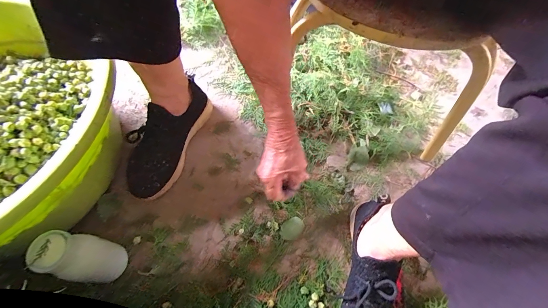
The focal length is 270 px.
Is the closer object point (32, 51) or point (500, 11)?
point (500, 11)

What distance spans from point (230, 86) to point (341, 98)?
24.0 cm

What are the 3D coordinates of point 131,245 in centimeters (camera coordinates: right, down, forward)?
(-22.7, 14.6, 42.9)

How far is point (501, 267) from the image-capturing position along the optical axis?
0.208 meters

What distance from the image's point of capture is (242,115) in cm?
55.7

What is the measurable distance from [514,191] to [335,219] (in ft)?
1.048

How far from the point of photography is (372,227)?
1.245 ft

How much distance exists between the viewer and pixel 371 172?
1.654ft

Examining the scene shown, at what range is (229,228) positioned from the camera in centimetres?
46.4

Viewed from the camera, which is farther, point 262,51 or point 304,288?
point 304,288

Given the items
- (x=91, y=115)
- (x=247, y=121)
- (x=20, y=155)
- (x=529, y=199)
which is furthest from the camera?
(x=247, y=121)

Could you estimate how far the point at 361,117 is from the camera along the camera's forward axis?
1.753ft

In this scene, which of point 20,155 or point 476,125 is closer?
point 20,155

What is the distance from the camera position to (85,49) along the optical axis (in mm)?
326

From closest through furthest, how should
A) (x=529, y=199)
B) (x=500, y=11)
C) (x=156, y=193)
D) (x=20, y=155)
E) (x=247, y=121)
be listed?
(x=529, y=199) → (x=500, y=11) → (x=20, y=155) → (x=156, y=193) → (x=247, y=121)

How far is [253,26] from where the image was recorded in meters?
0.288

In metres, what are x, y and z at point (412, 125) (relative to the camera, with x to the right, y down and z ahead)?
(0.279, -0.057, 0.544)

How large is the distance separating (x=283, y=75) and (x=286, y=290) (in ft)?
1.067

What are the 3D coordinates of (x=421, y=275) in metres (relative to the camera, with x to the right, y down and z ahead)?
(0.238, 0.195, 0.433)

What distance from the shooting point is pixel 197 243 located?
442 millimetres

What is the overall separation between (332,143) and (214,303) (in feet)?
1.126

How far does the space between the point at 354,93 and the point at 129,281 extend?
1.655 feet

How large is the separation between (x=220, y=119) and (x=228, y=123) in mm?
22
